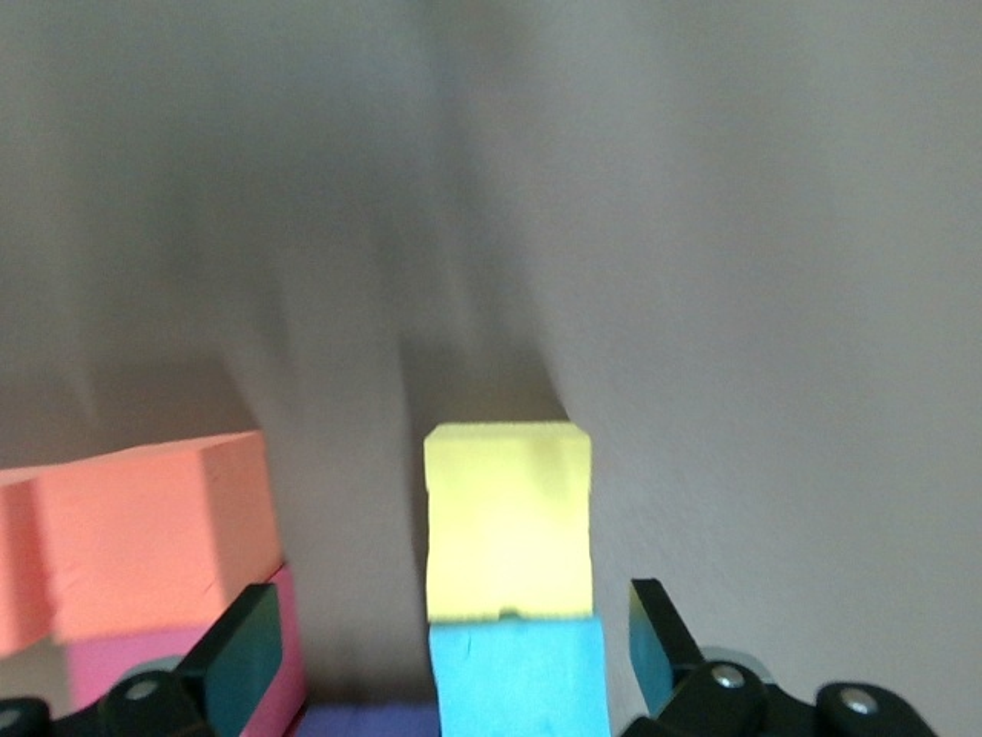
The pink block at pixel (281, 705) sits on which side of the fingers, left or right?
Left
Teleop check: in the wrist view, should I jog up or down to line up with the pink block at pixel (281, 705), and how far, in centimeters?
Down by 8.4 cm
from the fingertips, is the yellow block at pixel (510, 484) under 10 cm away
Yes
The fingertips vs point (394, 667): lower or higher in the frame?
Higher
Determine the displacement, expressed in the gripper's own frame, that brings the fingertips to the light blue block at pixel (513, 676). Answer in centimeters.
Right by 1.7 cm; down by 4.8 cm; forward by 3.1 cm
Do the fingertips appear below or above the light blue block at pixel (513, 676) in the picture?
Above
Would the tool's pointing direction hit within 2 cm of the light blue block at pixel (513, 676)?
No
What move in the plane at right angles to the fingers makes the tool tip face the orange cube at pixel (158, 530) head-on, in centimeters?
Left by 10.5 cm; up by 0.0 cm
